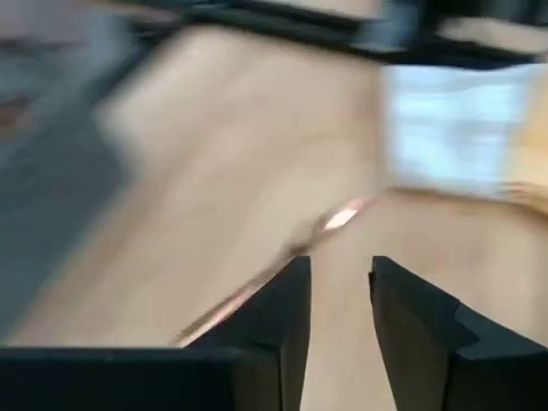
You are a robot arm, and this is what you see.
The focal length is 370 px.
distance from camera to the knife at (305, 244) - 36 centimeters
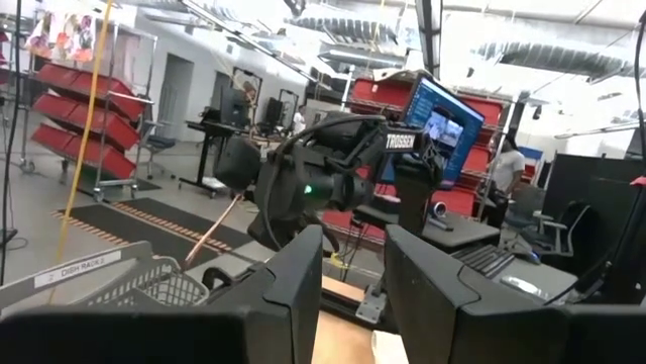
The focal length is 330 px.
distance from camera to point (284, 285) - 7 centimeters
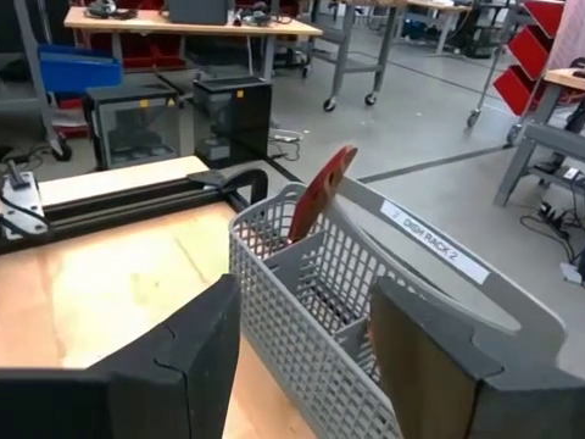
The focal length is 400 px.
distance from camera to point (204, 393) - 7 centimeters
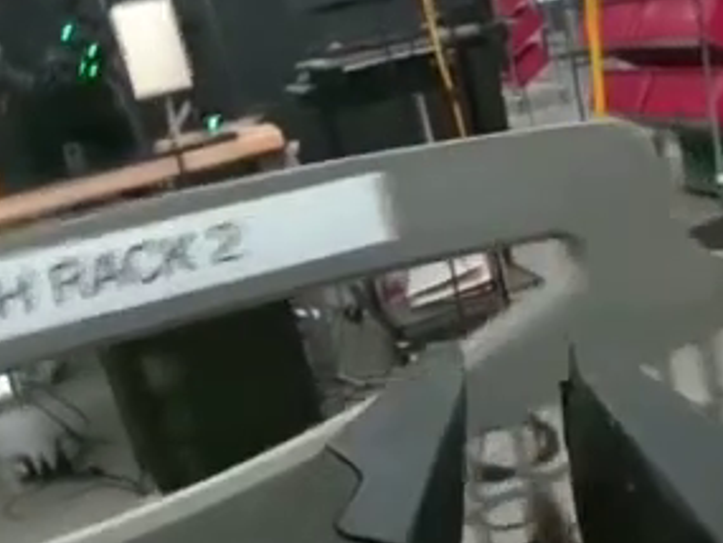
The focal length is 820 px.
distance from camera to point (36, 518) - 233 centimeters
